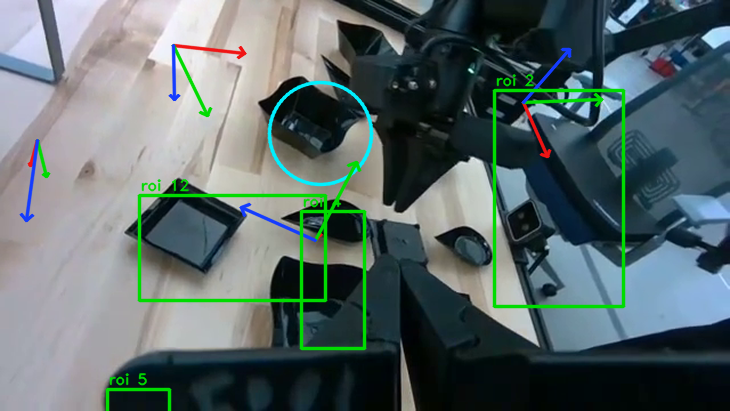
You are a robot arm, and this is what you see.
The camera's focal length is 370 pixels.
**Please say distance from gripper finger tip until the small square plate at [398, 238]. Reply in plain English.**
The small square plate at [398, 238] lies roughly 276 mm from the fingertips.

